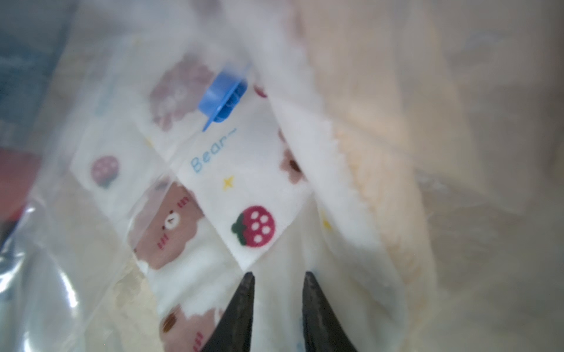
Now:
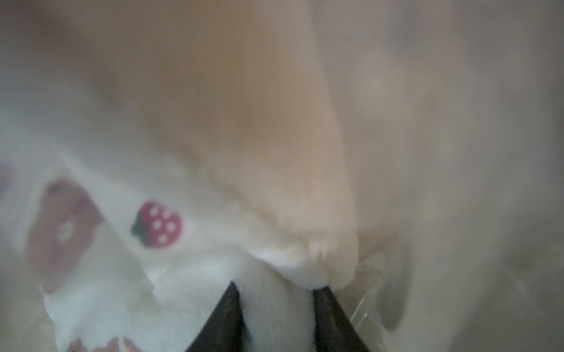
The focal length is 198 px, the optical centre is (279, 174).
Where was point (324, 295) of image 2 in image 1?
on the gripper
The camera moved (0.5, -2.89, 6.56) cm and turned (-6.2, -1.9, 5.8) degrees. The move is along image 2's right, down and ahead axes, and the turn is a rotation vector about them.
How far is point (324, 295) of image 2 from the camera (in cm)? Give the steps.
Match in image 1: it moves with the camera, so can't triangulate
Estimated depth ≈ 7.8 cm
